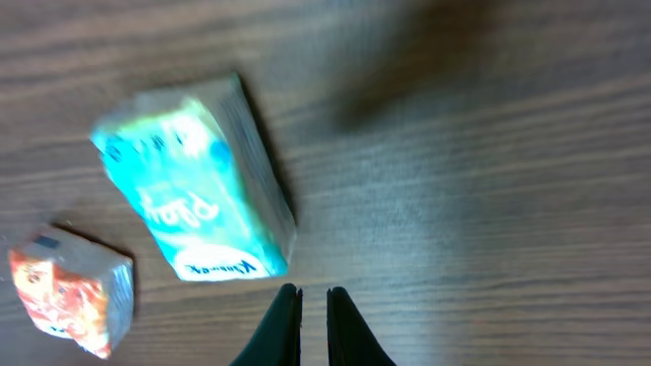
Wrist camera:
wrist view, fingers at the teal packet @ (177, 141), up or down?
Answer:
That's a move up.
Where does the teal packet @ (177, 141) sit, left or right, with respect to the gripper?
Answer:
I'd say left.
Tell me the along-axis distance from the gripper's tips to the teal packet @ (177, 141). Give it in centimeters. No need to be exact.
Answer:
2 cm in the pointing direction.
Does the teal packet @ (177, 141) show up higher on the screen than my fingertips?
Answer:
Yes.
